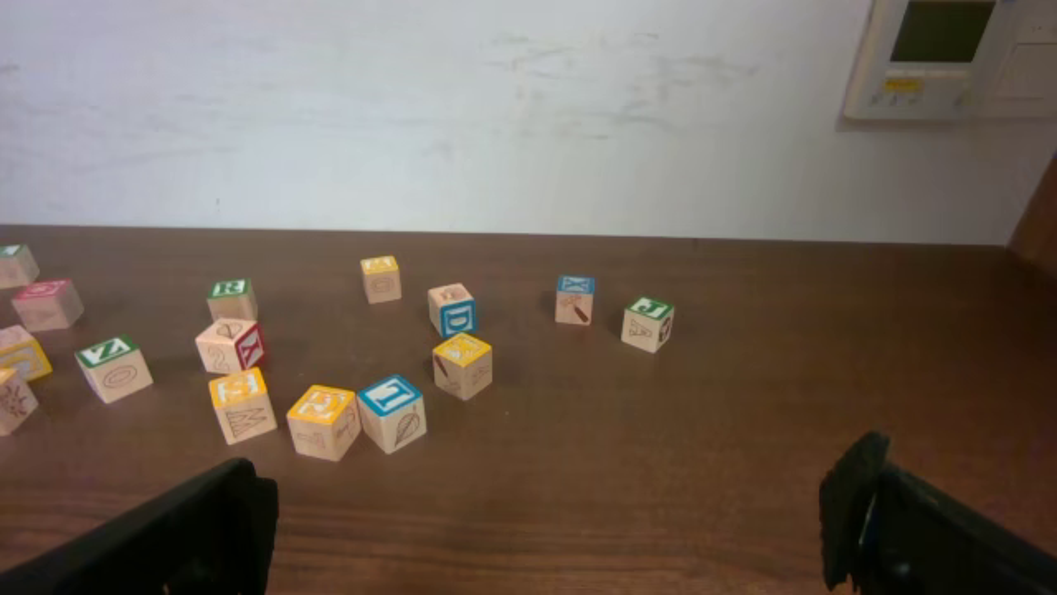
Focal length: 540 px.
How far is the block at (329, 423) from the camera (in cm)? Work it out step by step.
Actual span ≈ 4.4 cm
Edge pixels: (287, 416), (360, 429)
Span in pixels = sqrt((360 - 287)^2 + (429 - 416)^2) = 74 px
Distance = focal length * actual span / span in pixels = 540 * 4.4 / 74 = 32.1 cm
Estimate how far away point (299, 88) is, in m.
0.566
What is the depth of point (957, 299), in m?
0.523
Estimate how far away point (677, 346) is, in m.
0.444
